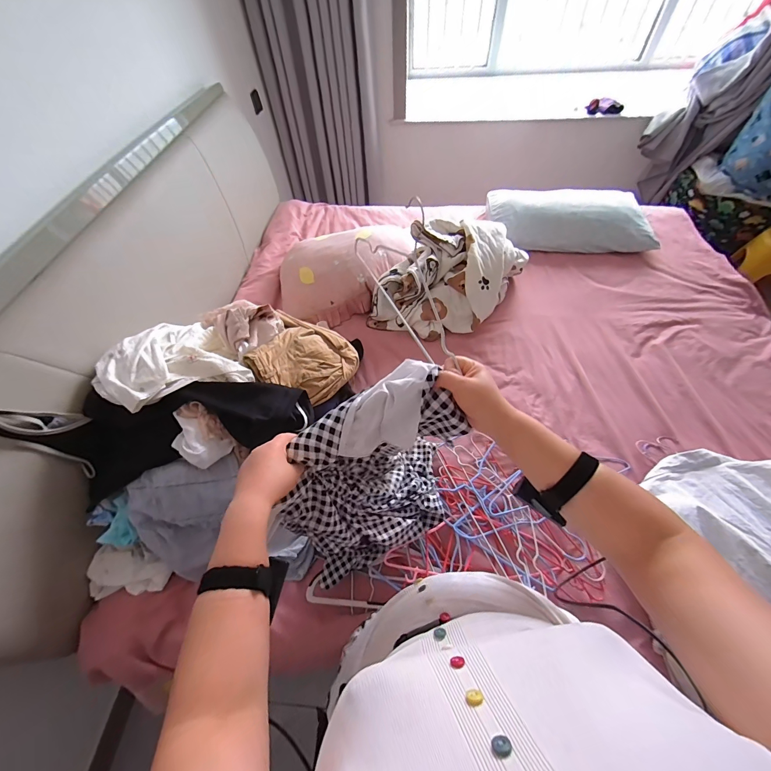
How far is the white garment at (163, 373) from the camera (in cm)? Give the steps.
Opposite edges: (91, 383), (226, 347)
Real span: about 33.3 cm
Span in pixels = sqrt((226 - 91)^2 + (383 - 347)^2) = 140 px
Focal length: about 330 px
Distance from the camera = focal length * real span / span in pixels = 330 * 33.3 / 140 = 78.5 cm
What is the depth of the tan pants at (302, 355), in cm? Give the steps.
Opposite edges: (256, 312), (360, 359)
Real span: about 31.7 cm
Span in pixels = sqrt((360 - 256)^2 + (359 - 312)^2) = 114 px
Distance from the camera = focal length * real span / span in pixels = 330 * 31.7 / 114 = 91.8 cm
